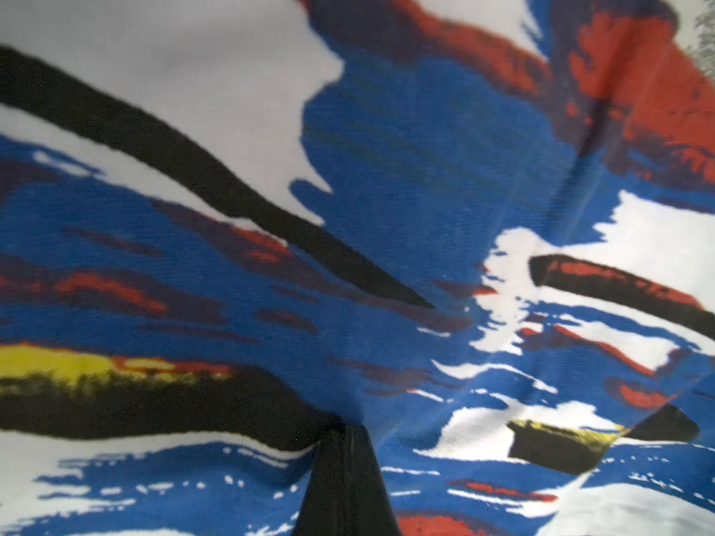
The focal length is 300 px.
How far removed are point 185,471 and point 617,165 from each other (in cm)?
15.3

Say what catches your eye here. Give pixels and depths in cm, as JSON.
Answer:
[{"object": "fabric", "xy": [416, 186], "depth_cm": 7.5}]

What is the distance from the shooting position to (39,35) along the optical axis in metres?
0.05

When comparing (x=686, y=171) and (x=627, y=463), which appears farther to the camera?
(x=627, y=463)

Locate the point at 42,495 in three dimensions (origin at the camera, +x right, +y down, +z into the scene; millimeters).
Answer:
(-84, 57, 75)

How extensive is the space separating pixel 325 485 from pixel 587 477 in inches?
7.29

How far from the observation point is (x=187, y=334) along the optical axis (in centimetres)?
7.4

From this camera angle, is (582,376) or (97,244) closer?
(97,244)

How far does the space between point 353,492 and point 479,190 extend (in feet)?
0.24

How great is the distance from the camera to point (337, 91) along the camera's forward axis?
0.202 feet

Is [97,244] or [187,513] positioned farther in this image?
[187,513]

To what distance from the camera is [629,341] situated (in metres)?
0.13

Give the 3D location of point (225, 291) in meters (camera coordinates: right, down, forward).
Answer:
(-0.032, 0.005, 0.072)

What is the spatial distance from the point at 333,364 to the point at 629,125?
0.338 ft

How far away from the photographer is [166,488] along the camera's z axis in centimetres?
8.7

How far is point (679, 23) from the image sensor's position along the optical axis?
0.08 m

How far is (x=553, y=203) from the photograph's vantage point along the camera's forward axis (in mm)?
90

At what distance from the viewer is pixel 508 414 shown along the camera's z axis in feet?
0.42
